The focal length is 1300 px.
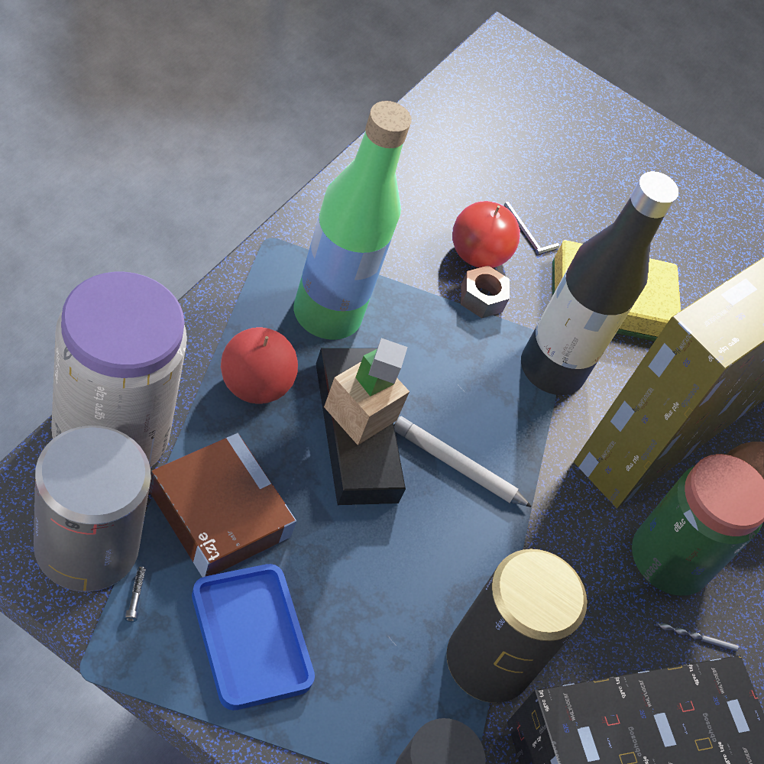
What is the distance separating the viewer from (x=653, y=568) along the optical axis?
100.9 cm

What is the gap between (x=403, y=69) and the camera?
2252mm

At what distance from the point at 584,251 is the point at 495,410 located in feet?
0.53

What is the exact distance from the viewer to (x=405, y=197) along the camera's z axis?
120.5 cm

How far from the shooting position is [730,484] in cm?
95.6

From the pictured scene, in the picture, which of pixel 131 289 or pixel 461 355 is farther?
pixel 461 355

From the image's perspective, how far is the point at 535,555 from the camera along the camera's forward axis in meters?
0.87

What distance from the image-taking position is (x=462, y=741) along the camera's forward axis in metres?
0.86

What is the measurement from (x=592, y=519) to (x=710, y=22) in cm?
175.5

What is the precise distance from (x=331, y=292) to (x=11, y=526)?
0.30m

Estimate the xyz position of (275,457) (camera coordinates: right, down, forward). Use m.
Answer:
(-0.083, 0.059, 1.014)

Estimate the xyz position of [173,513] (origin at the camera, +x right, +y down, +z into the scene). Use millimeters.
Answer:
(-151, 95, 942)

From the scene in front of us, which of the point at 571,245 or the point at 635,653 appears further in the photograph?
the point at 571,245

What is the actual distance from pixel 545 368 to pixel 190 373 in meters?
0.30

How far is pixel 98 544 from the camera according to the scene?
0.85m

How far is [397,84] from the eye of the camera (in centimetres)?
222.8

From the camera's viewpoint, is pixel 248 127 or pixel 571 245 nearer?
pixel 571 245
